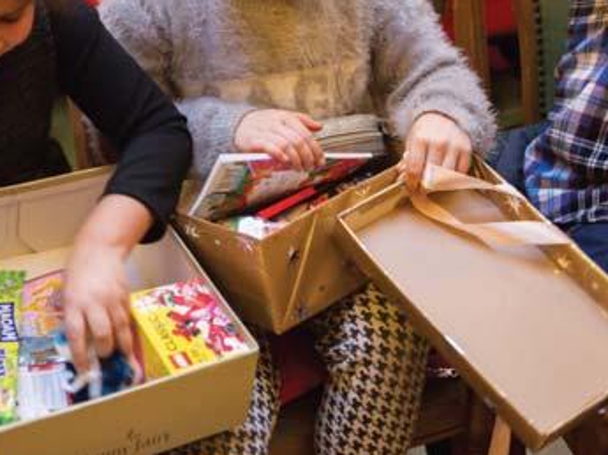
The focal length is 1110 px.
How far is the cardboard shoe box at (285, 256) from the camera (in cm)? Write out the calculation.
Edge pixels: (178, 225), (396, 178)
Actual size ≈ 23.4 cm
Size in pixels = sqrt((396 - 178)^2 + (225 - 178)^2) = 223 px
Distance = focal length * actual size / size in pixels = 1110 * 23.4 / 223 = 116.5 cm
